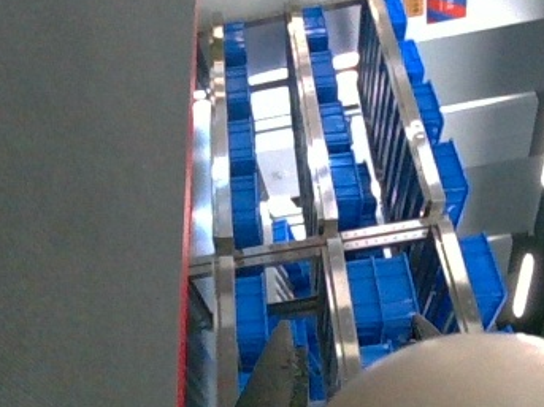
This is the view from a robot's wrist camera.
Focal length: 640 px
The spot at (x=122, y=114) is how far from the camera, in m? 0.559
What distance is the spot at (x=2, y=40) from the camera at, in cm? 36.6
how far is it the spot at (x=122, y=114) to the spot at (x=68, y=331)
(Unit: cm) 23.4
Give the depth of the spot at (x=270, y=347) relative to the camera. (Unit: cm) 10.9
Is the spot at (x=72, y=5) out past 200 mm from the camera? yep
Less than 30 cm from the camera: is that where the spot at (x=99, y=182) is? nope
